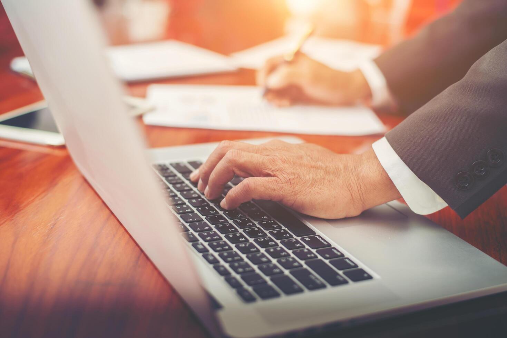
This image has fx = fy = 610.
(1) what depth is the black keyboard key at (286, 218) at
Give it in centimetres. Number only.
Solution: 50.6
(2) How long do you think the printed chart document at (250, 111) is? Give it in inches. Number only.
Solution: 11.8
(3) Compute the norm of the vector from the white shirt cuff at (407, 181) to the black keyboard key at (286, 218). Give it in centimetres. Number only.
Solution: 11.4
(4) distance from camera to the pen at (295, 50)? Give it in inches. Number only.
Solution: 31.4
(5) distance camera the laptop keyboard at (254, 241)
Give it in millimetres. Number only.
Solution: 464
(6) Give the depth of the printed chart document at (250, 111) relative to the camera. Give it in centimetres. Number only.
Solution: 77.0
